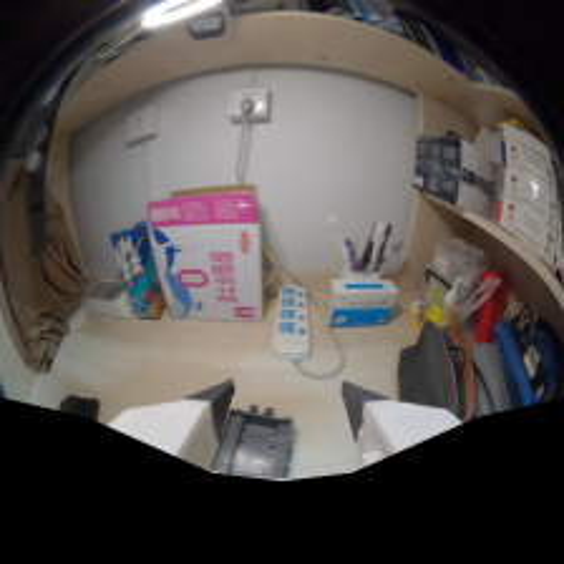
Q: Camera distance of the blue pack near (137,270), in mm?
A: 399 mm from the camera.
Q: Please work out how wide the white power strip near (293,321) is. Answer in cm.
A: My estimate is 6.7 cm.
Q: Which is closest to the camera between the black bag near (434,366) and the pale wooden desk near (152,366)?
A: The nearer one is the black bag.
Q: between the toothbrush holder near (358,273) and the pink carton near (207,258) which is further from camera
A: The toothbrush holder is deeper.
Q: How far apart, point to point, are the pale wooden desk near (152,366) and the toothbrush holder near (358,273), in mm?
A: 475 mm or so.
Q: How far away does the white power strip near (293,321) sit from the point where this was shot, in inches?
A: Maybe 17.6 in.
